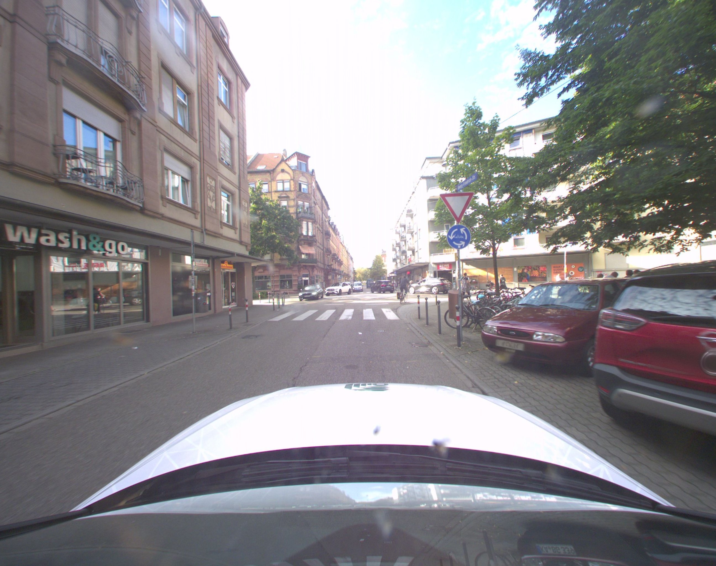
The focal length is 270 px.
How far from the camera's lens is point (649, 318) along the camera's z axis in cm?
218

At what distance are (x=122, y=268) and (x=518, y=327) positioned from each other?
11434mm

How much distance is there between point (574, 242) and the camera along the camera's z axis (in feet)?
31.4

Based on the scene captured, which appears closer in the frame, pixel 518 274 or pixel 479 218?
pixel 479 218

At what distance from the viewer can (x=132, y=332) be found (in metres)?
8.72

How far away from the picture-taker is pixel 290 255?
115 ft

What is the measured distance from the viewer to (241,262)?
1741 centimetres

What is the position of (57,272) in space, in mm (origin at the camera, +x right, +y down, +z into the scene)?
(-8217, -234, 7216)

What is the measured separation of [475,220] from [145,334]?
15.0 meters

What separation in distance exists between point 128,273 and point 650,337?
43.4 ft

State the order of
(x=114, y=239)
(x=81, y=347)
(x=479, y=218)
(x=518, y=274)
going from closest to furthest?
(x=81, y=347)
(x=114, y=239)
(x=479, y=218)
(x=518, y=274)

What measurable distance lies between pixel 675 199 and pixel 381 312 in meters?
9.93

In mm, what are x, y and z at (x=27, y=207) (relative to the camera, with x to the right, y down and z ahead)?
(-6736, -1472, 5378)

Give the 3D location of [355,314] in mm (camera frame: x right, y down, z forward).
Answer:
(-355, 1524, 12606)

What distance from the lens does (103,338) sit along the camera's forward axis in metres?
7.64

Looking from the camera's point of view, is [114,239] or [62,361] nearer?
[62,361]

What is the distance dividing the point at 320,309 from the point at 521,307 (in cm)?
1120

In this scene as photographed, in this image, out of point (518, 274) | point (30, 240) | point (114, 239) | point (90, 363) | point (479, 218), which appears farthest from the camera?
point (518, 274)

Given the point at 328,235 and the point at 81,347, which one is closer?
the point at 81,347

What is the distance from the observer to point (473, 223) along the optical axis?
485 inches

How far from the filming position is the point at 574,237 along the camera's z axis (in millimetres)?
8682

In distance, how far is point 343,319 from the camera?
10.9 metres

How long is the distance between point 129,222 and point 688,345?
12.9 metres
